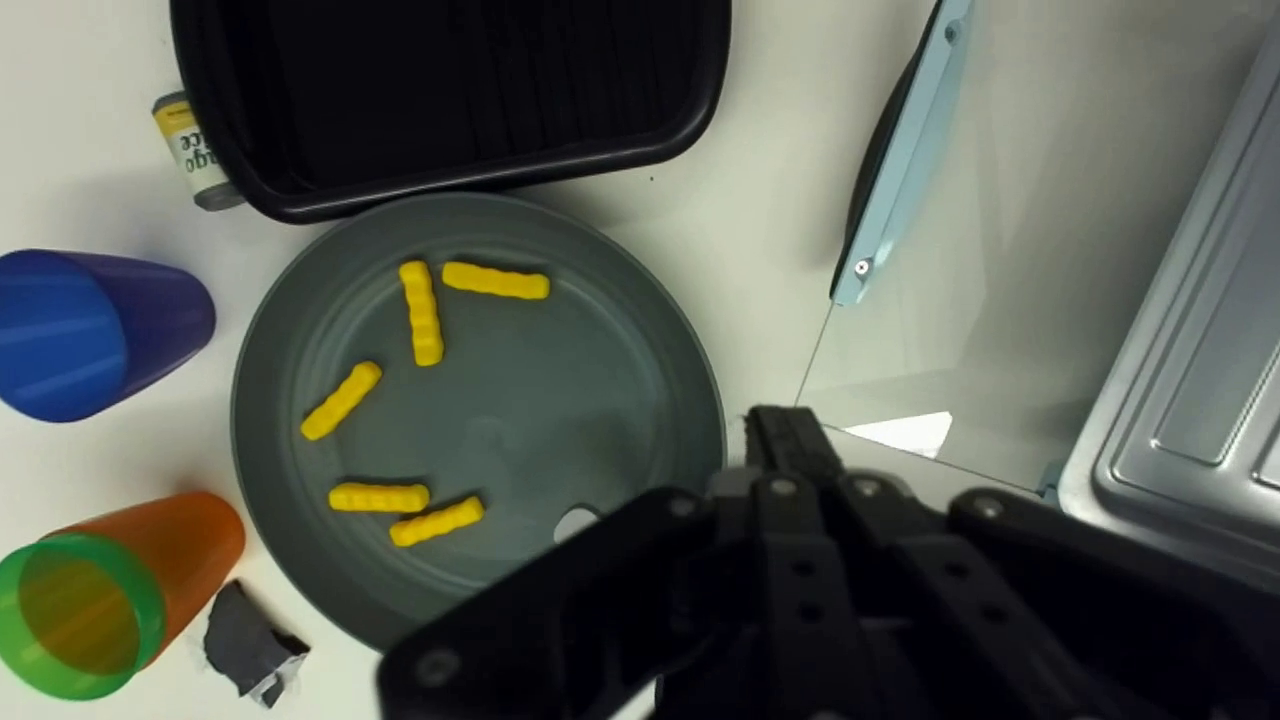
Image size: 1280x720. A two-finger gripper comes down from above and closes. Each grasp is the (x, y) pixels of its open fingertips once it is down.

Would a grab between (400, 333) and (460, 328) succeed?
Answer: Yes

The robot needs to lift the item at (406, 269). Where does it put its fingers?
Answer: [[395, 313], [459, 306]]

